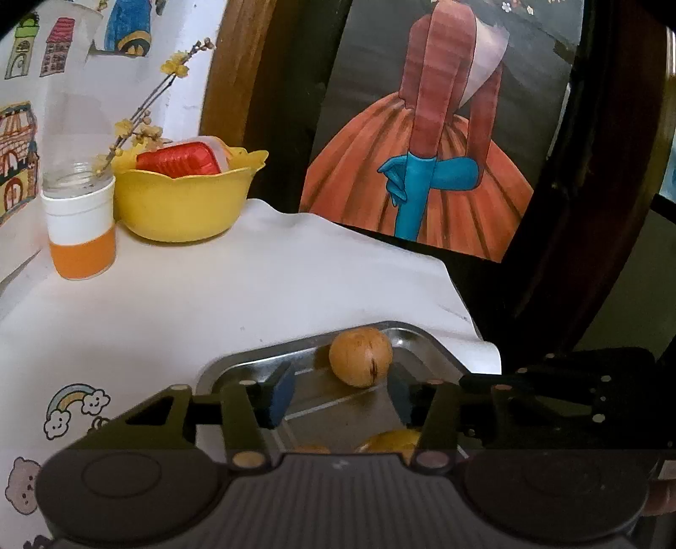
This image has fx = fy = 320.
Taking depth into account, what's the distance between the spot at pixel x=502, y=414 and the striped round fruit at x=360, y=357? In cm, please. approximately 13.3 centimetres
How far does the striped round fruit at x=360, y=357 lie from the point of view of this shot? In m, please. approximately 0.206 metres
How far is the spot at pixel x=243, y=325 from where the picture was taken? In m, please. approximately 0.260 metres
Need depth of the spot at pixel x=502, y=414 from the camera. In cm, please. approximately 7.7 centimetres
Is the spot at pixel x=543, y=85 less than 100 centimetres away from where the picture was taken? yes
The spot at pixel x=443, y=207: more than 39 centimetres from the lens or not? yes
